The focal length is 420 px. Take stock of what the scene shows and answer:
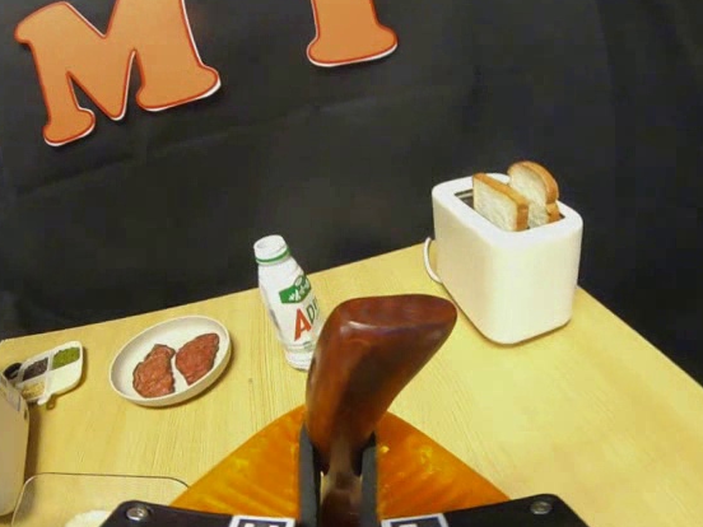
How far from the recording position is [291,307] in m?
0.454

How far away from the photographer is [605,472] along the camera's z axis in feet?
0.879

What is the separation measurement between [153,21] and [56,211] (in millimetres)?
464

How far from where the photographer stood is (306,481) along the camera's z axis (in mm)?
95

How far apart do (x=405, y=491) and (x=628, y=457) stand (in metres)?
0.334

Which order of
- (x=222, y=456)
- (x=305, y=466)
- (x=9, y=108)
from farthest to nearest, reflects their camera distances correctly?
(x=9, y=108) > (x=222, y=456) > (x=305, y=466)

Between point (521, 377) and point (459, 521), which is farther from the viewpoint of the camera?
point (521, 377)

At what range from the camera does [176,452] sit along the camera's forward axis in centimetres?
40.1

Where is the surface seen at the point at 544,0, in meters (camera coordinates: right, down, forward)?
(0.390, -0.565, 0.567)

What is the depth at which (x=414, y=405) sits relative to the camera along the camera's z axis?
16.45 inches

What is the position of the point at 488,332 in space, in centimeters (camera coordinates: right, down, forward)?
(16.3, 9.6, 46.1)

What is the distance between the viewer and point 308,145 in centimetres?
68.7

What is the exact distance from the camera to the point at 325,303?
2.124 feet

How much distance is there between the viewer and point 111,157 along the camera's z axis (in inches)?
24.59

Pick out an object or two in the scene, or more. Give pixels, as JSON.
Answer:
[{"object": "clear container", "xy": [74, 518]}]

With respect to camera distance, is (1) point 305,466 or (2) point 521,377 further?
(2) point 521,377

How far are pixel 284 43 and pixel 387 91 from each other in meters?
0.205

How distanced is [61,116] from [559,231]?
813mm
